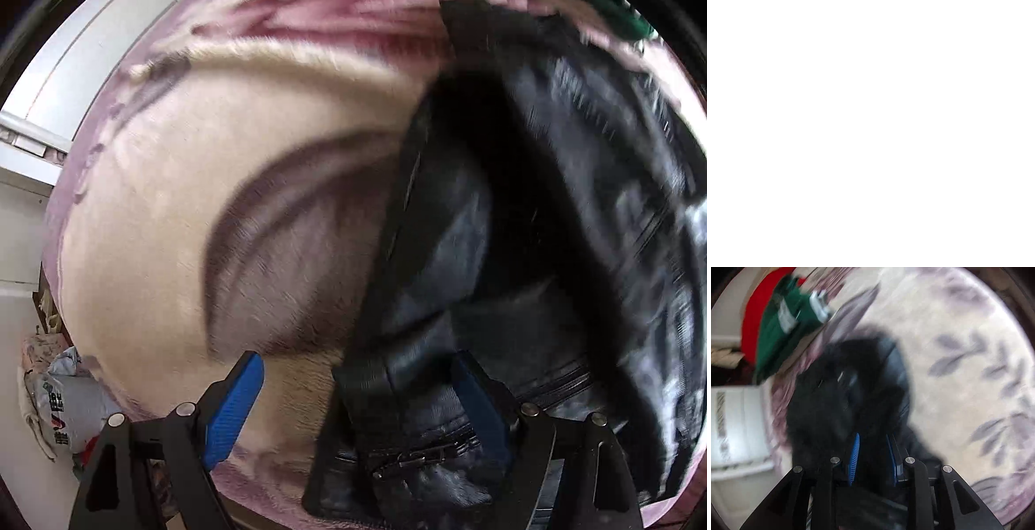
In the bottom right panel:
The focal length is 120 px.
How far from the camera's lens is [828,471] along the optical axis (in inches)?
2.66

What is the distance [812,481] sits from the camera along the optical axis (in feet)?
0.20

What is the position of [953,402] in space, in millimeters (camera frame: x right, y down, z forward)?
(110, -1, 149)

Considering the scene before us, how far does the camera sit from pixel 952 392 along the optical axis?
15.0 centimetres

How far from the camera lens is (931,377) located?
16.5 centimetres

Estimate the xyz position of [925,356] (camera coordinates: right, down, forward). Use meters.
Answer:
(0.078, -0.071, 0.170)

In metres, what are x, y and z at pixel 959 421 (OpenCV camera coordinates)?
(0.119, 0.026, 0.143)

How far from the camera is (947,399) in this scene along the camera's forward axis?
15.4 cm

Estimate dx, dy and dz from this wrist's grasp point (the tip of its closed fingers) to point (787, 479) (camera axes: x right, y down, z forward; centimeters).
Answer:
(-5.7, 1.3, -7.4)

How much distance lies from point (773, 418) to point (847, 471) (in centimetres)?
47.4

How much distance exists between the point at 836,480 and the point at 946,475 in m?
0.07

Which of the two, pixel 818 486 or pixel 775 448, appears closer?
pixel 818 486

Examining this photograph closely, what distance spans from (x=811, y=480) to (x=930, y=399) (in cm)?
16.8

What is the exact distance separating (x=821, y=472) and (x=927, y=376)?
17.3 centimetres

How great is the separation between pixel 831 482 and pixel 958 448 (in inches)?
6.60

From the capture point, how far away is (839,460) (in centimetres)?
8.1

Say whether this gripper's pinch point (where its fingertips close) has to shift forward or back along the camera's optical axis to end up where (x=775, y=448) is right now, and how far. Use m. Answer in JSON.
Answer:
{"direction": "forward", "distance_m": 0.245}

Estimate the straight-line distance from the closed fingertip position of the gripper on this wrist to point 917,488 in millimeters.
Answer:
80

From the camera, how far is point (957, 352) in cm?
14.6

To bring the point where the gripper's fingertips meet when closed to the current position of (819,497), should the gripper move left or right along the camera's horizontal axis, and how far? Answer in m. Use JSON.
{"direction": "left", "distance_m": 0.029}

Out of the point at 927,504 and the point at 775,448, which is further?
the point at 775,448

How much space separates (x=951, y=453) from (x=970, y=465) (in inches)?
1.64

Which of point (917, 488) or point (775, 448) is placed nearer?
point (917, 488)

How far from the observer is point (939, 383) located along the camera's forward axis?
6.26 inches

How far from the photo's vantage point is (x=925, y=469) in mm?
68
